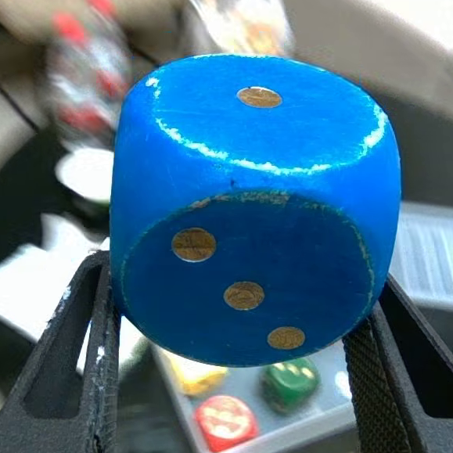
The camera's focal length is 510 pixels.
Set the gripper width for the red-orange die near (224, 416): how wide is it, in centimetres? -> ~5.3 centimetres
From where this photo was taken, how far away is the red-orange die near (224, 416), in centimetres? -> ~50.3 centimetres
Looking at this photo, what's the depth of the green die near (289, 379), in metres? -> ~0.527 metres
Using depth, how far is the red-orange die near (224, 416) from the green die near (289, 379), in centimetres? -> ~8.0 centimetres
